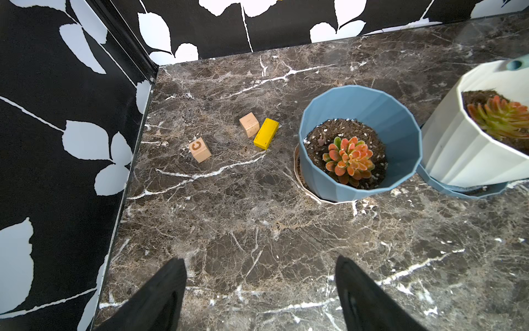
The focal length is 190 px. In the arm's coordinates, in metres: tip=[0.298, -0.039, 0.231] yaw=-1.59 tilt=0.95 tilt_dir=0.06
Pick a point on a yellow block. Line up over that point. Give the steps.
Yellow block: at (266, 137)
Spot straight below the gripper: (274, 263)
Offset right in the image: about -0.008 m
Offset up in the image: about 0.204 m
Image right, in the arm's axes = (cos(yaw), sin(yaw)) = (cos(-1.59), sin(-1.59)) = (-0.019, -1.000)
Image up, in the arm's axes = (-sin(yaw), cos(yaw)) = (1.000, -0.019)
Move = offset right * image right + offset up * image up = -0.008 * (-0.019, -1.000) + 0.204 * (1.000, -0.019) = (0.204, 0.004) m
New position = tip + move = (0.298, -0.039) + (0.204, 0.004) = (0.502, -0.035) m
Distance to move = sqrt(0.204^2 + 0.004^2) = 0.204 m
Lined up before moving (within 0.02 m)? 0.204 >= 0.02, so no
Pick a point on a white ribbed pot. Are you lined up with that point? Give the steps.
White ribbed pot: at (457, 155)
Spot straight below the gripper: (274, 263)
Offset right in the image: about 0.244 m
Offset up in the image: about 0.115 m
Image right, in the arm's axes = (cos(yaw), sin(yaw)) = (cos(-1.59), sin(-1.59)) = (-0.019, -1.000)
Image up, in the arm's axes = (-sin(yaw), cos(yaw)) = (1.000, -0.019)
Move = offset right * image right + offset up * image up = 0.244 * (-0.019, -1.000) + 0.115 * (1.000, -0.019) = (0.110, -0.246) m
New position = tip + move = (0.298, -0.039) + (0.110, -0.246) = (0.408, -0.285) m
Distance to move = sqrt(0.110^2 + (-0.246)^2) = 0.269 m
Lined up (within 0.02 m)? 0.269 >= 0.02, so no
